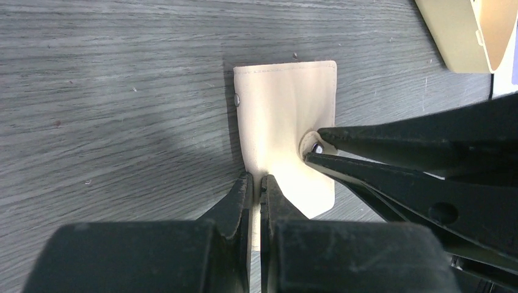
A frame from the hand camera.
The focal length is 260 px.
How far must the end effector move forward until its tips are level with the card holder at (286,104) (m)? I'd say 0.030 metres.
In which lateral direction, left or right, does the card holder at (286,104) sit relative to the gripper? Right for the card holder at (286,104).
